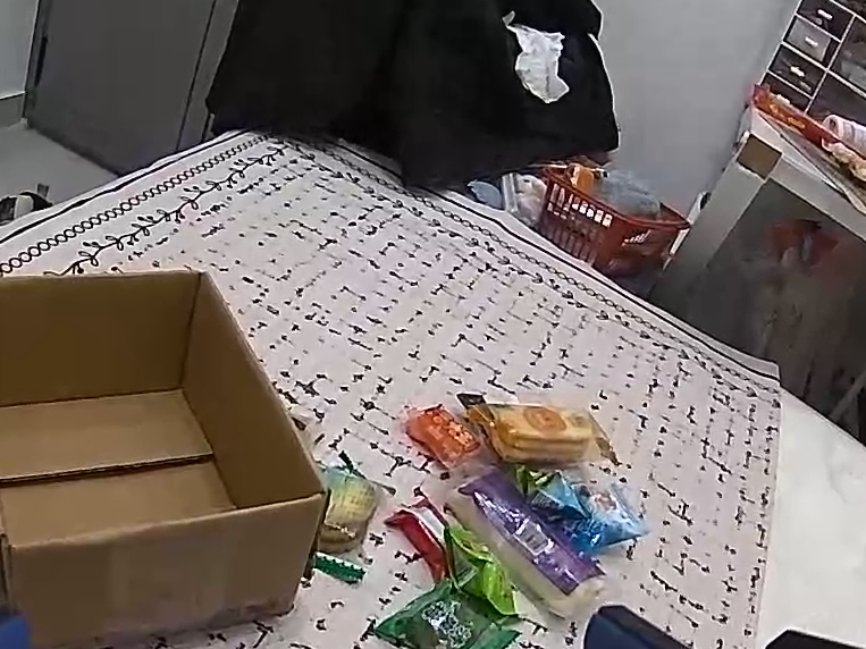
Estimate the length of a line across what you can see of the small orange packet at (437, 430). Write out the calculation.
True size ~ 5.0 cm
Opposite edges: (416, 411), (469, 459)
Size in the image = sqrt((469 - 416)**2 + (459 - 411)**2) = 72 px
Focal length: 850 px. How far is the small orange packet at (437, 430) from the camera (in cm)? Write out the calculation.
Depth = focal length * true size / size in the image = 850 * 5.0 / 72 = 59.0 cm
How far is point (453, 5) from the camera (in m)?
0.803
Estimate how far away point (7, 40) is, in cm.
156.9
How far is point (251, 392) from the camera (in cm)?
44.4
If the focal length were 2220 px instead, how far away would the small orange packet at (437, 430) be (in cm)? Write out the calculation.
Depth = focal length * true size / size in the image = 2220 * 5.0 / 72 = 154.2 cm
